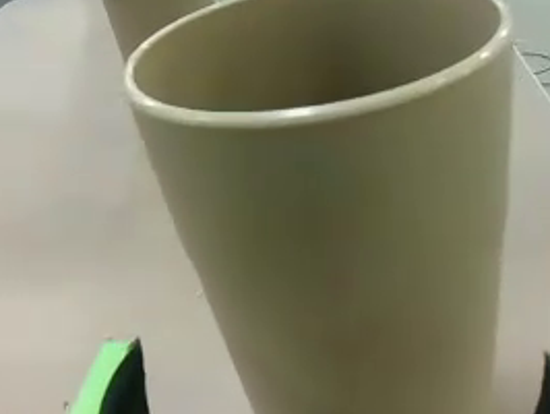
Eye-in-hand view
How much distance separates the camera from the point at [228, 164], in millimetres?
Around 136 mm.
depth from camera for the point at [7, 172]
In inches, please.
I'd estimate 20.0 in.
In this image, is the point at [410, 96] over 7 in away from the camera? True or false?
False
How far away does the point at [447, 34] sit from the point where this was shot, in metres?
0.183 m from the camera.
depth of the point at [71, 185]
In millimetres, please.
About 471 mm.
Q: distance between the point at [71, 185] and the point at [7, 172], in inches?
My estimate is 2.7 in.
